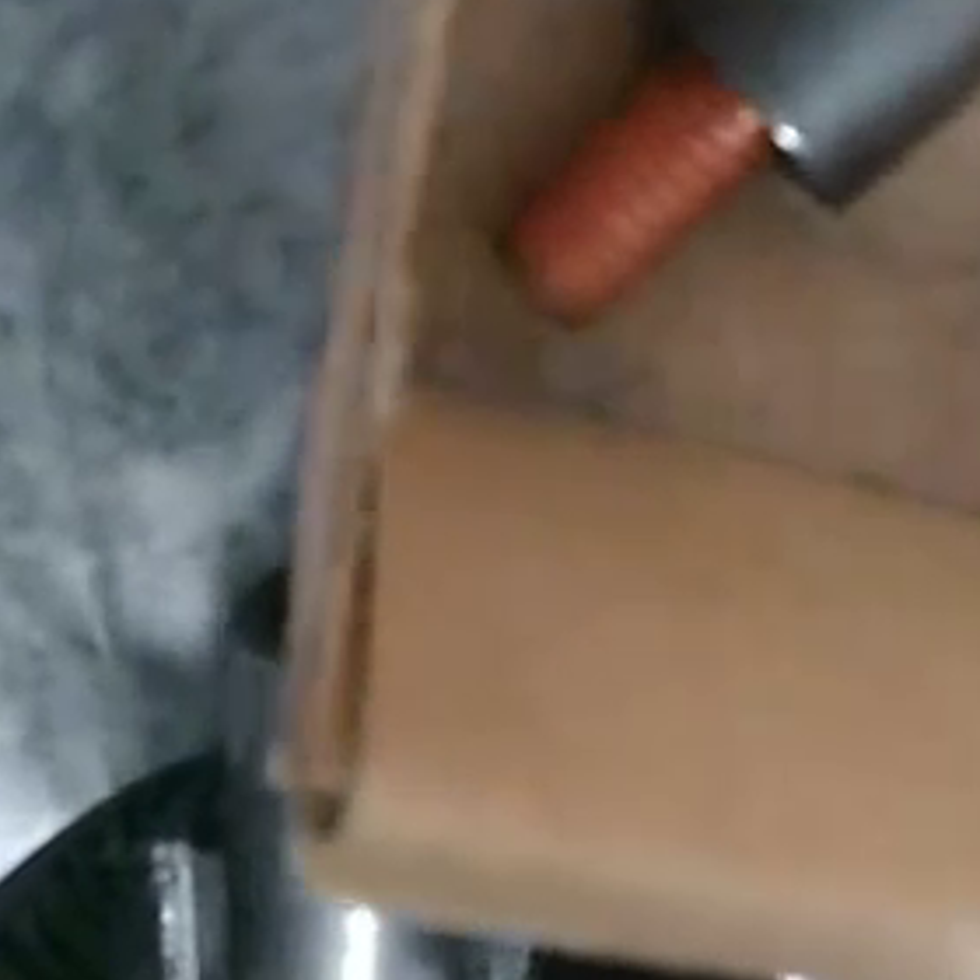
**Length of the copper bolt?**
16 mm.

